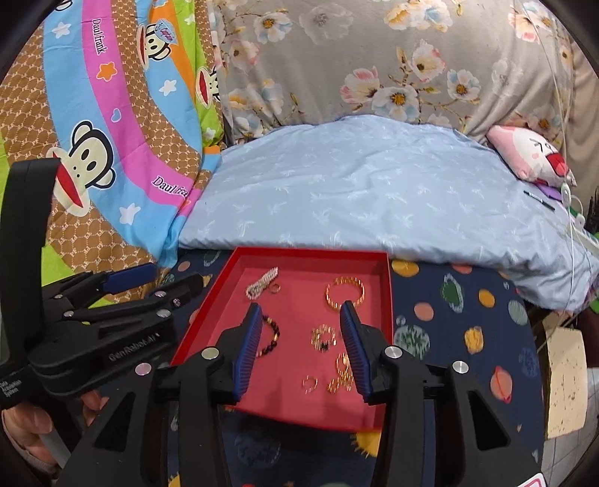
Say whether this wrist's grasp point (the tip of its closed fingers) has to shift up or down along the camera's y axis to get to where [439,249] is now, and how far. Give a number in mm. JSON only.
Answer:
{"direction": "up", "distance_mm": 41}

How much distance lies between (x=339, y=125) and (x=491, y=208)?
750mm

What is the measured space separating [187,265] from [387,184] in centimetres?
48.8

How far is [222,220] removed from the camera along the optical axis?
18.32 inches

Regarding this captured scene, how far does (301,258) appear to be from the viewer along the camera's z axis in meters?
0.361

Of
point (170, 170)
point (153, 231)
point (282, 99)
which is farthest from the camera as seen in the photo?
point (282, 99)

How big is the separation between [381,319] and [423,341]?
0.067 meters

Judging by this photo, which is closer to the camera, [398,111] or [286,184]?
[286,184]

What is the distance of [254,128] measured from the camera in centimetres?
104.5

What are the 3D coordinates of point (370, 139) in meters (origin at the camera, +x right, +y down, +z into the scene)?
(0.268, -0.432, 0.789)

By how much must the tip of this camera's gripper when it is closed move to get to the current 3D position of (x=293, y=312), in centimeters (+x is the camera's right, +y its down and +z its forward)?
(-1.1, 4.9, 19.2)

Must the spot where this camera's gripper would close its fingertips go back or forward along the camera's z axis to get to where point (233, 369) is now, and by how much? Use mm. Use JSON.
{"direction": "back", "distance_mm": 58}

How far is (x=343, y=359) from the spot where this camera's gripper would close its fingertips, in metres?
0.164

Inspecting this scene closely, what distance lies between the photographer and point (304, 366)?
0.256m

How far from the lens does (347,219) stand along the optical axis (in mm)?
417

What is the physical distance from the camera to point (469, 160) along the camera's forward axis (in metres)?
0.645

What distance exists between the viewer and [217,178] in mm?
657

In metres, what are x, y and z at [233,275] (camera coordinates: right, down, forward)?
(-0.109, 0.039, 0.367)

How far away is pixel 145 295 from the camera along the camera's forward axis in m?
0.375

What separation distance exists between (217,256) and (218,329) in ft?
0.588

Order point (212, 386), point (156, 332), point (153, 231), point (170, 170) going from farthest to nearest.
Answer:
point (170, 170)
point (153, 231)
point (156, 332)
point (212, 386)

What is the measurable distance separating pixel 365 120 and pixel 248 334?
1.050m

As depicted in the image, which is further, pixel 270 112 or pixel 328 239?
pixel 270 112

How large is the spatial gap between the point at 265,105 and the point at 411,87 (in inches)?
26.83

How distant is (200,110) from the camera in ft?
2.412

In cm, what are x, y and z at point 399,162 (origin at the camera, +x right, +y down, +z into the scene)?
(30.2, -27.5, 62.7)
